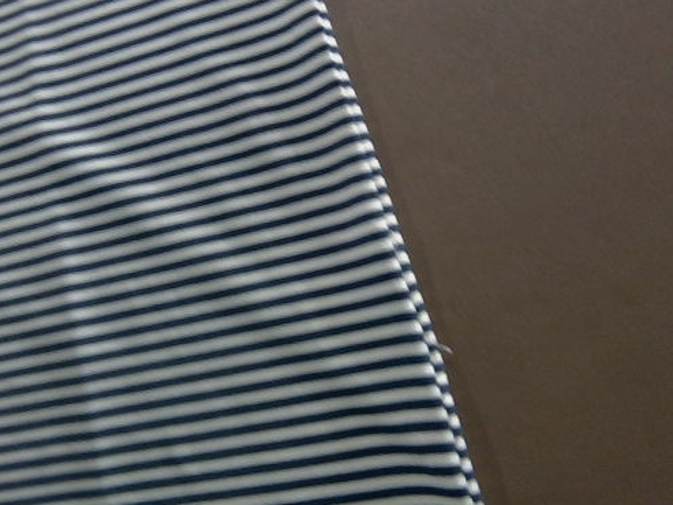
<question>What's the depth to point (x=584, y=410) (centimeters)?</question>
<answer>18.3 cm</answer>
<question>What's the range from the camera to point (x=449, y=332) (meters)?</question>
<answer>0.192 m</answer>
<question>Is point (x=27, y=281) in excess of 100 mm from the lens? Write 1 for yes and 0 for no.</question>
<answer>1</answer>
